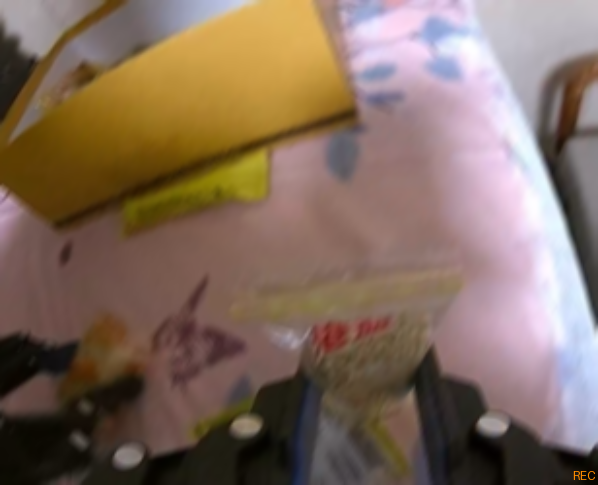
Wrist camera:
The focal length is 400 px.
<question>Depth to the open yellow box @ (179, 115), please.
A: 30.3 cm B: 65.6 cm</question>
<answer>A: 30.3 cm</answer>
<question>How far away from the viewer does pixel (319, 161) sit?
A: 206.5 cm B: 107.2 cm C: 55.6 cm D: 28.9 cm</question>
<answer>D: 28.9 cm</answer>
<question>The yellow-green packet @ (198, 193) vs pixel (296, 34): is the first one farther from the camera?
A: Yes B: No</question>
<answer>A: Yes</answer>
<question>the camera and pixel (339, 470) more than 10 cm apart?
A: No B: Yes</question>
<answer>B: Yes</answer>
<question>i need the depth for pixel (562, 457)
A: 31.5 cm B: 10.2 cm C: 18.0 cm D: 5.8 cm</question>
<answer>D: 5.8 cm</answer>
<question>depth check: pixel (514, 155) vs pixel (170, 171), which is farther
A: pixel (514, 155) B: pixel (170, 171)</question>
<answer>B: pixel (170, 171)</answer>
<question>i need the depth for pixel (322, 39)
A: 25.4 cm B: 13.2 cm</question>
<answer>A: 25.4 cm</answer>
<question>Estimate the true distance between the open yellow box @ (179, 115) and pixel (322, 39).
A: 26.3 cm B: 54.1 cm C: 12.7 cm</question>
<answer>C: 12.7 cm</answer>
